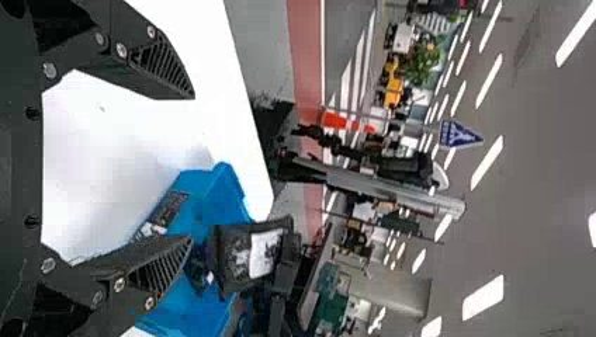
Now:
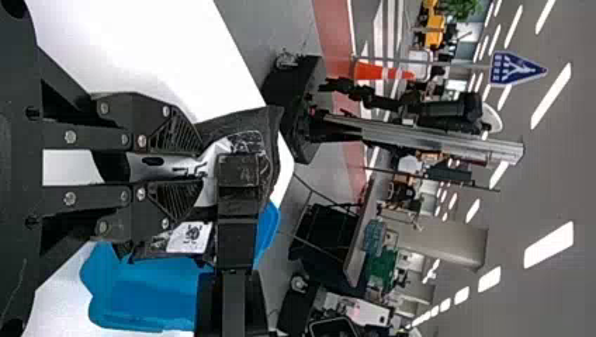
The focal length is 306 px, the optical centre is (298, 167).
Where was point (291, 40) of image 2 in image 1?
[270, 84]
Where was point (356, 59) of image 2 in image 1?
[324, 109]
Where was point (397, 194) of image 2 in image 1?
[349, 239]
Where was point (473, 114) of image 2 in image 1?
[424, 171]
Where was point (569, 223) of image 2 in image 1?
[500, 277]
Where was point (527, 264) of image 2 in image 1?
[465, 317]
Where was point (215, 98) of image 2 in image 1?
[226, 137]
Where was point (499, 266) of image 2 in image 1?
[440, 317]
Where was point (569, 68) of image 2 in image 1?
[502, 140]
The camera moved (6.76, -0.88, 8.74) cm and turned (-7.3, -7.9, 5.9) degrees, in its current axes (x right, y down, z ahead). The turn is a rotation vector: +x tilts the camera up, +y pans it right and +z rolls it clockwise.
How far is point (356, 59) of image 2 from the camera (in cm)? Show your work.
Same point in image 1: (324, 109)
Lens distortion: small
Corrected for the turn = (324, 109) rotated by (7.3, 7.9, -5.9) degrees = (360, 61)
Disparity in x = 360 − 356 = 4 px, too small to triangulate
Estimated depth ≈ 385.7 cm
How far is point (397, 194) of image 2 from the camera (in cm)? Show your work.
Same point in image 1: (349, 239)
Lens distortion: small
Corrected for the turn = (349, 239) rotated by (7.3, 7.9, -5.9) degrees = (397, 193)
Disparity in y = 193 − 194 = -1 px, too small to triangulate
Estimated depth ≈ 916.1 cm
